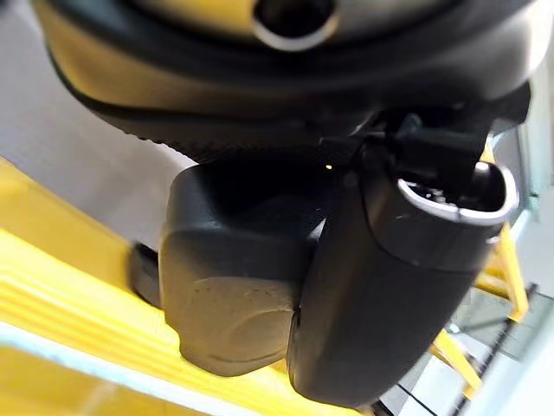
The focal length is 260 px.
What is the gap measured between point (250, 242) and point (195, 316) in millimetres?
43

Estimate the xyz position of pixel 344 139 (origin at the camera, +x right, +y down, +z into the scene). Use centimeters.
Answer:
(1.5, -2.2, 7.0)

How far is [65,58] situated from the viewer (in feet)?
0.154

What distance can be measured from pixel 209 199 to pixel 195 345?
0.220ft

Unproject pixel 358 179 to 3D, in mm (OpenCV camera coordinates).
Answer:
(17, -10, 61)

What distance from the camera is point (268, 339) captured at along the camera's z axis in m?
0.105

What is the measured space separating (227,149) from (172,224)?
2.8 centimetres

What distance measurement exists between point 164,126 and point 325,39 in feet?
0.126

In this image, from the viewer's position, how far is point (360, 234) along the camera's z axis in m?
0.061

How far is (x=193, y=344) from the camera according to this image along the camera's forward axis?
0.111 meters

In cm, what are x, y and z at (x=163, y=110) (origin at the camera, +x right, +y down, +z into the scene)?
(-2.7, -2.4, 5.6)

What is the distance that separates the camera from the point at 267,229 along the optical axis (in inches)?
3.07

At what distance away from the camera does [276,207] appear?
0.269 ft

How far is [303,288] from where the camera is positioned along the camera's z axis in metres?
0.082

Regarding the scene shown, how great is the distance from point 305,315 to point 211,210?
4.4cm

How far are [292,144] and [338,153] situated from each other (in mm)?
22

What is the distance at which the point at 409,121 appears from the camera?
0.179ft

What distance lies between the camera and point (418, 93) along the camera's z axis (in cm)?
4.9
